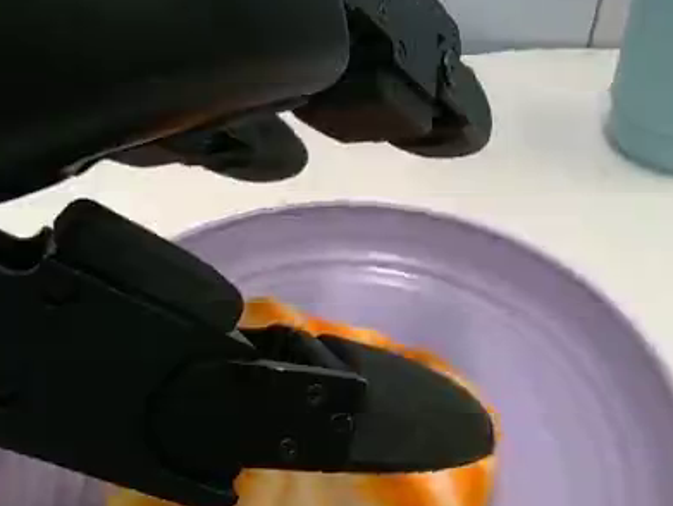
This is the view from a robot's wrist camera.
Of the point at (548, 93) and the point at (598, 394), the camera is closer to the point at (598, 394).
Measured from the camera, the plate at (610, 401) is 19.9 cm away.
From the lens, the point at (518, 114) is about 36.5 cm away.
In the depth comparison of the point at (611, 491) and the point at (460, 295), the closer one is the point at (611, 491).
